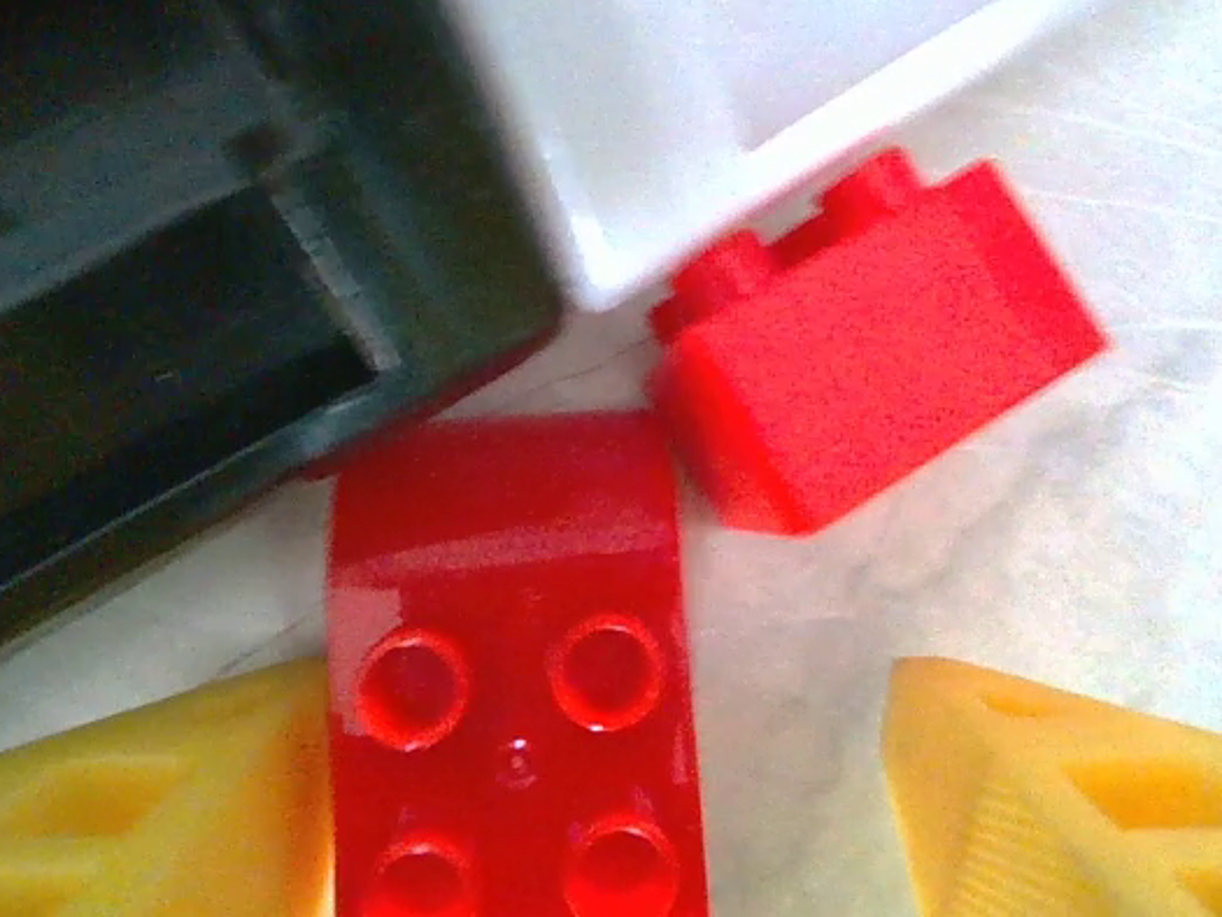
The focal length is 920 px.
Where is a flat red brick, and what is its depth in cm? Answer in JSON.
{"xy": [517, 685], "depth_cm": 7.3}
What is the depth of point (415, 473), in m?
0.080
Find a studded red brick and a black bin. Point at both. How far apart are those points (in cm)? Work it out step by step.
Studded red brick: pixel (871, 359), depth: about 7.4 cm
Black bin: pixel (117, 264), depth: about 5.6 cm
Offset in the image plane: about 5.2 cm
Depth offset = 7.4 - 5.6 = 1.8 cm
Distance = sqrt(offset in the image plane^2 + depth offset^2) = sqrt(5.2^2 + 1.8^2) = 5.5 cm
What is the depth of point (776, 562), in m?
0.101
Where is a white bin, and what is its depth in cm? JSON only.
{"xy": [580, 57], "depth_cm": 5.8}
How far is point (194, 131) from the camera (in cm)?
9.8
